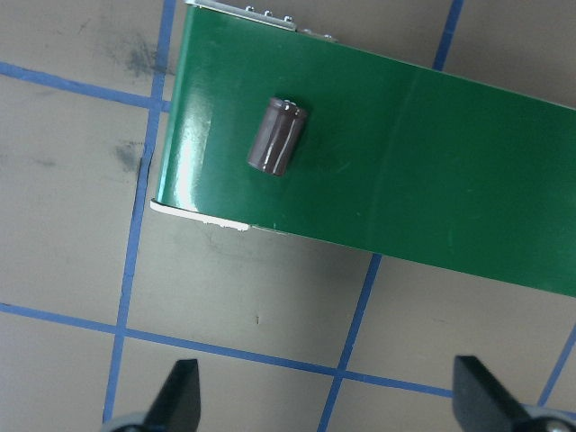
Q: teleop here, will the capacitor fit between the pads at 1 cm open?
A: no
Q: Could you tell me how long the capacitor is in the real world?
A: About 5.4 cm.
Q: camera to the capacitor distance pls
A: Roughly 30.0 cm from the viewpoint.
